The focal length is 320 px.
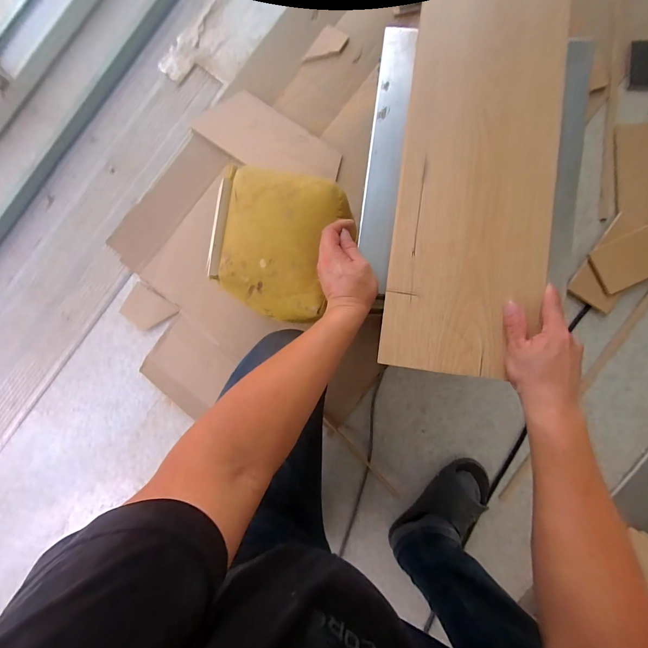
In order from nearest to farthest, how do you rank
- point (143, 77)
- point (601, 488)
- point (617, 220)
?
point (601, 488)
point (617, 220)
point (143, 77)

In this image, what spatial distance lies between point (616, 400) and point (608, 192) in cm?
46.4

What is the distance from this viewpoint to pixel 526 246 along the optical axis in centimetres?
42.1

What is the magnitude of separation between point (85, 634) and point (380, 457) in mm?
662

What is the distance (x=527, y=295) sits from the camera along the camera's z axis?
1.376ft

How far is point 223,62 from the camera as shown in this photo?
0.78 meters

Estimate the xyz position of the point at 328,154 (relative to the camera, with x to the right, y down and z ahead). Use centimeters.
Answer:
(1.1, -39.4, 74.8)

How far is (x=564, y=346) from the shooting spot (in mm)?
369

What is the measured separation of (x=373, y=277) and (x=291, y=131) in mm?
529

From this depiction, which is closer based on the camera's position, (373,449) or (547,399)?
(547,399)

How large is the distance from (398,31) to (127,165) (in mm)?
673

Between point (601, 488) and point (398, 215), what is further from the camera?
point (398, 215)

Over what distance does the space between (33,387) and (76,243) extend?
0.38 metres

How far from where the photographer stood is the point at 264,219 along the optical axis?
1.656 ft

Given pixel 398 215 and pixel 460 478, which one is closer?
pixel 398 215

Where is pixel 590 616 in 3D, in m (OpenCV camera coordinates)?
(0.242, 0.266, 0.292)

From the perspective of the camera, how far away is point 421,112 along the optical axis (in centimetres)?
45.5

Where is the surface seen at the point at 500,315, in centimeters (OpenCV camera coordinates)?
(23.2, -1.1, 42.2)

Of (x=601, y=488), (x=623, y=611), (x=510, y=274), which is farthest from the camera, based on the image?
(x=510, y=274)

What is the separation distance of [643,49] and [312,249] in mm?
887

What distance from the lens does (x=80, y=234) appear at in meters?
0.80

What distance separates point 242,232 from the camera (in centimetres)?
51.3

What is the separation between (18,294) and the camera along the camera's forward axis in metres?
0.80
